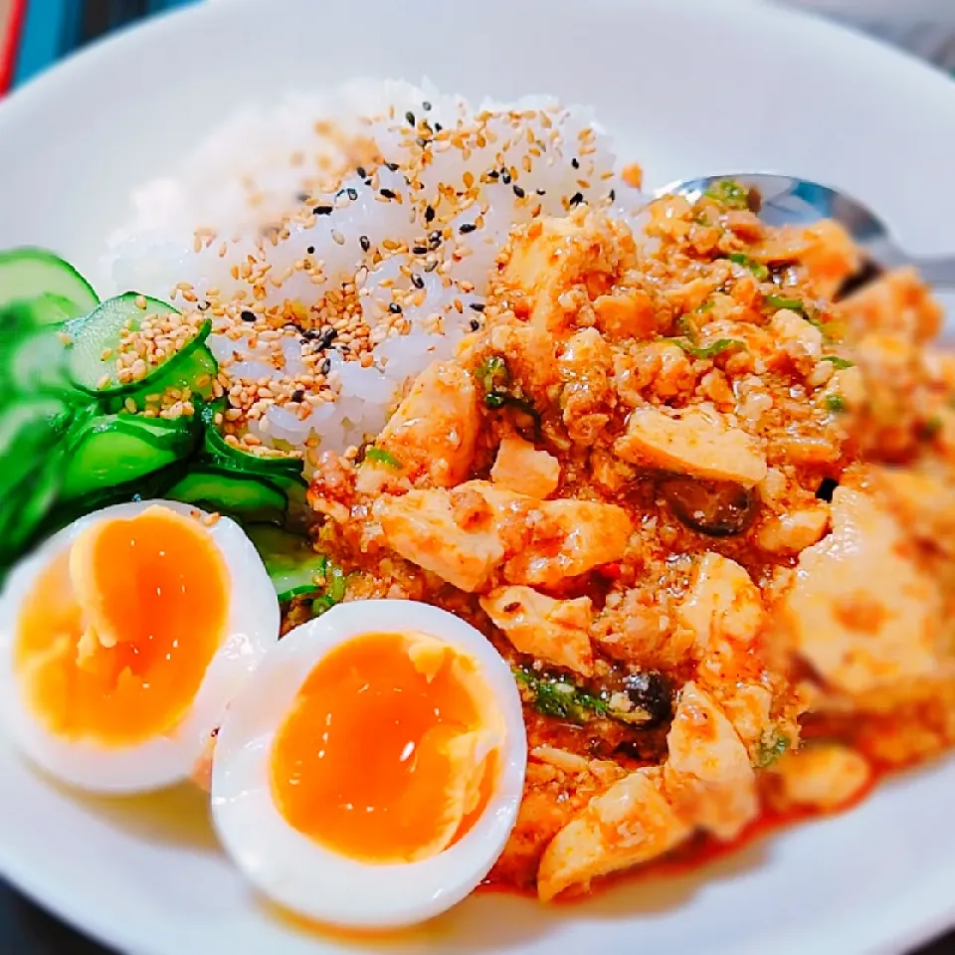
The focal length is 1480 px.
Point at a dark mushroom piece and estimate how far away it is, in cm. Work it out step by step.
Position in the image: (710, 505)
Endpoints: (661, 491), (754, 516)
Span in pixels = √((754 − 661)² + (516 − 491)²) = 96 px
Physical span ≈ 1.6 cm
Depth = focal length × physical span / span in pixels = 1480 × 1.6 / 96 = 24.7 cm
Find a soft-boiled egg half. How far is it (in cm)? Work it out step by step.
Position in the image: (370, 764)
Endpoints: (286, 907), (457, 618)
Span in pixels = √((457 − 286)² + (907 − 618)²) = 336 px
Physical span ≈ 5.0 cm
Depth = focal length × physical span / span in pixels = 1480 × 5.0 / 336 = 22.0 cm
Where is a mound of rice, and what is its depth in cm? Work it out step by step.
Position in the image: (351, 244)
Endpoints: (188, 315), (594, 124)
Span in pixels = √((594 − 188)² + (315 − 124)²) = 449 px
Physical span ≈ 8.8 cm
Depth = focal length × physical span / span in pixels = 1480 × 8.8 / 449 = 29.0 cm
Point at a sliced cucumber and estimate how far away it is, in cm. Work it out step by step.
Position in the image: (112, 496)
Endpoints: (37, 532), (188, 465)
Span in pixels = √((188 − 37)² + (532 − 465)²) = 165 px
Physical span ≈ 2.7 cm
Depth = focal length × physical span / span in pixels = 1480 × 2.7 / 165 = 24.2 cm
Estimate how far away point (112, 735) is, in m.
0.226
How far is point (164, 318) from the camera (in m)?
0.261
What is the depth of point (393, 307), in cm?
28.1
